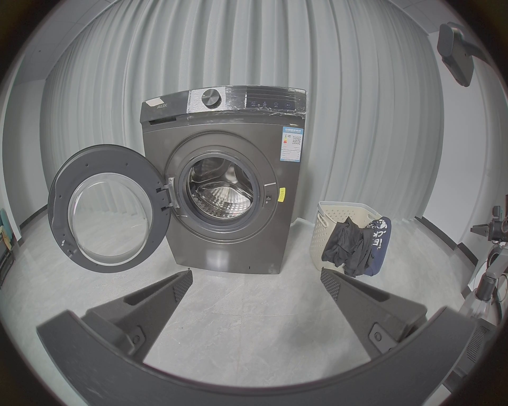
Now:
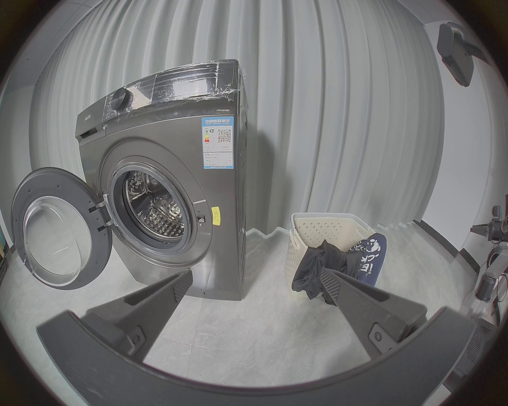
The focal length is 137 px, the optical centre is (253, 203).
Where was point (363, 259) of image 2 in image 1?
[375, 235]
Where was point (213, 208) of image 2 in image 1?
[280, 189]
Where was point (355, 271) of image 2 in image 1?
[369, 244]
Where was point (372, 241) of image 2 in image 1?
[381, 220]
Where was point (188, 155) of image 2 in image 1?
[270, 150]
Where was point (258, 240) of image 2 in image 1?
hidden
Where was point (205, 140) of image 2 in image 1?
[283, 141]
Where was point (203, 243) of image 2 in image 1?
[264, 218]
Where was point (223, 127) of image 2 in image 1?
[296, 134]
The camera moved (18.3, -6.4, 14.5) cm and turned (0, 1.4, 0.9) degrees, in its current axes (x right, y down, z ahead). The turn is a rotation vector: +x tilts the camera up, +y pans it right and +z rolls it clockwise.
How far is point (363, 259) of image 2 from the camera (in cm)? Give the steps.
In image 1: (375, 235)
Lens distortion: too large to triangulate
Depth by eye ≈ 41.6 cm
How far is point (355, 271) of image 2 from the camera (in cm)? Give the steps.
In image 1: (369, 244)
Lens distortion: too large to triangulate
Depth by eye ≈ 42.4 cm
